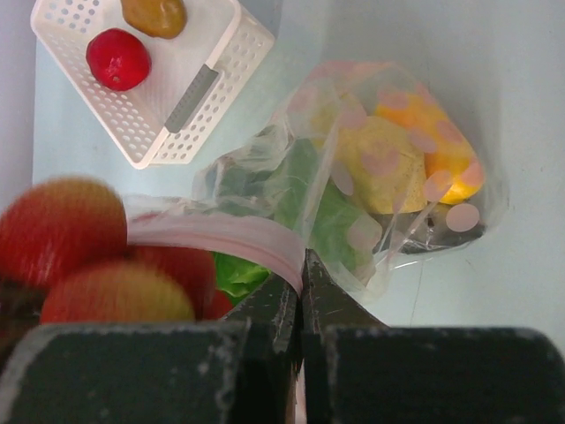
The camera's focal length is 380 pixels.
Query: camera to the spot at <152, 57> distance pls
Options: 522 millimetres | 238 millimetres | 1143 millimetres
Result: 522 millimetres
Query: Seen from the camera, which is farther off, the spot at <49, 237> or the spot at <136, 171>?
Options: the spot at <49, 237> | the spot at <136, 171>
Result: the spot at <136, 171>
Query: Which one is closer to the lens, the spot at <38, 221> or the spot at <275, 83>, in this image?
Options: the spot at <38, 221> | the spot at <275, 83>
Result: the spot at <38, 221>
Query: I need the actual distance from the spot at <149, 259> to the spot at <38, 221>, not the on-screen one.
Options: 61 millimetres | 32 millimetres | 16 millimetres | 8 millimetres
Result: 32 millimetres
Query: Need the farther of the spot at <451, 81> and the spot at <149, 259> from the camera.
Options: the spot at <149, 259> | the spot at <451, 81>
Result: the spot at <451, 81>
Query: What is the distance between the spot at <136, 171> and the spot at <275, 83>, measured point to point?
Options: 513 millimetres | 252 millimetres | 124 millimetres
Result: 252 millimetres
